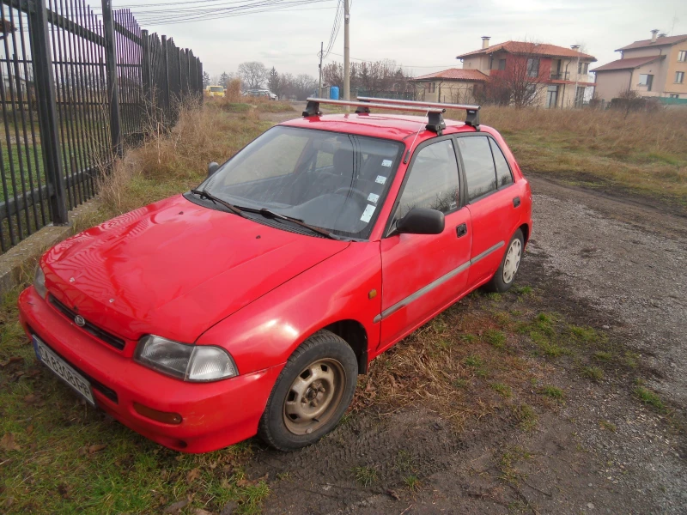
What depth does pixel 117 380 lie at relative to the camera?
86.9 inches

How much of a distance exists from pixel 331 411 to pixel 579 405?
168 centimetres

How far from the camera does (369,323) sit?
9.52 ft

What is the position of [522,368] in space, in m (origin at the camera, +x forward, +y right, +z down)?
(3.66, 1.31, 0.82)

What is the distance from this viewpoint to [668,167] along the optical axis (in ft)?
42.3

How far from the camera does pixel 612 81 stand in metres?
68.1

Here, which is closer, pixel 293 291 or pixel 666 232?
pixel 293 291

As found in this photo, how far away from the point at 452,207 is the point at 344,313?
4.76 feet

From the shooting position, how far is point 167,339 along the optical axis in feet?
7.22

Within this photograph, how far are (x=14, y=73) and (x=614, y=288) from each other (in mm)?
6199

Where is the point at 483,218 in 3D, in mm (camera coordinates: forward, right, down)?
(3994, 1123, -313)

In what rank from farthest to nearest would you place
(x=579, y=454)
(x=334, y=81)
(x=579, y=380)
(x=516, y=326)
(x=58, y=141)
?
(x=334, y=81) > (x=58, y=141) > (x=516, y=326) > (x=579, y=380) > (x=579, y=454)

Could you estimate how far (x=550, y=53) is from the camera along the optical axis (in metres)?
58.4

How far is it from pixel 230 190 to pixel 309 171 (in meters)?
0.59

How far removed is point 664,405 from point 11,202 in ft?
18.0

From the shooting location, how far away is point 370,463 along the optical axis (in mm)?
2627

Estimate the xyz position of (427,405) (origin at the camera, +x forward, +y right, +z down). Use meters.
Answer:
(3.14, 0.53, 0.93)

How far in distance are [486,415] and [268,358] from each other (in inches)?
61.7

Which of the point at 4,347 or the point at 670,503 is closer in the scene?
the point at 670,503

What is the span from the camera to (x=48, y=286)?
2707 millimetres

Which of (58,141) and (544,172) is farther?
(544,172)

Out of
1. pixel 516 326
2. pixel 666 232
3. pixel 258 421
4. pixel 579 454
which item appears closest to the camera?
pixel 258 421

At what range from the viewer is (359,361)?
3.03 m
